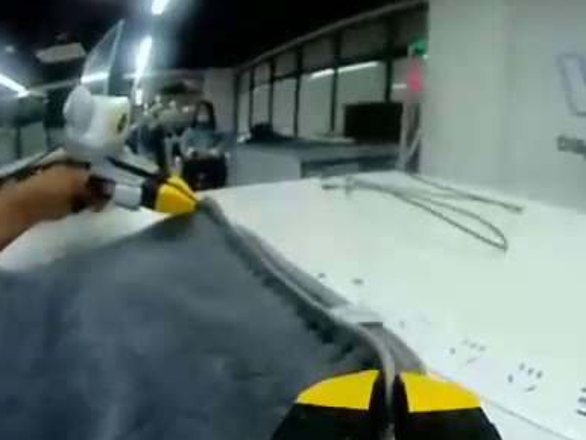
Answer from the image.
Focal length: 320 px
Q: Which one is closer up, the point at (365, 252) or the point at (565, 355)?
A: Should be the point at (565, 355).
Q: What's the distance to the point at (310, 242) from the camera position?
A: Maybe 37.7 centimeters.
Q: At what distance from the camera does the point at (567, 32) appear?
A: Close to 138.4 centimeters.
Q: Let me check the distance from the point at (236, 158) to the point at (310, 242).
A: My estimate is 258.6 centimeters.
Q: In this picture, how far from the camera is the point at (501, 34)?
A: 173.5 centimeters, roughly.
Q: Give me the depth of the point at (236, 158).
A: Roughly 284.0 centimeters.
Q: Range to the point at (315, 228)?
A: 42.6 centimeters or so.
